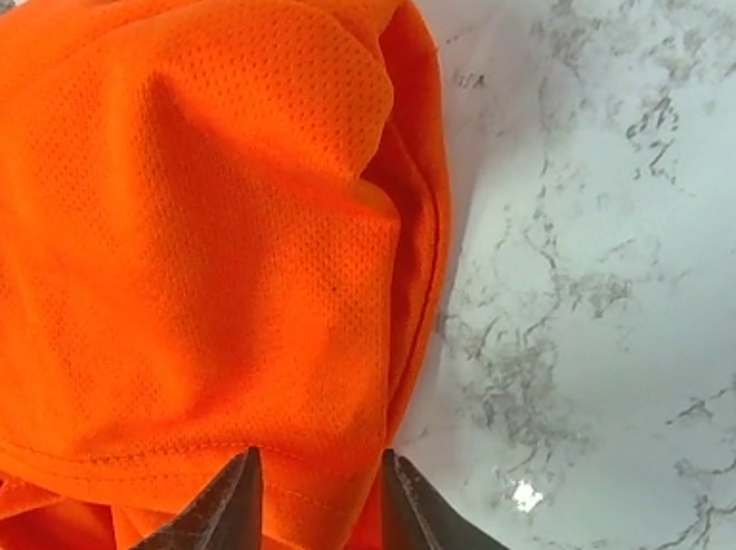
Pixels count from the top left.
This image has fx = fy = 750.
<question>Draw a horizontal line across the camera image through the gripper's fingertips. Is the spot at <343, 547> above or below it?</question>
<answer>below</answer>
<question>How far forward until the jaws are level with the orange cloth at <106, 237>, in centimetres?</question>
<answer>3.1 cm</answer>
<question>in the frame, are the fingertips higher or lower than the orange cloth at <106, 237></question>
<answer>lower</answer>
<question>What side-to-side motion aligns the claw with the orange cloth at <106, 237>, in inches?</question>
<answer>left 1.6 in</answer>
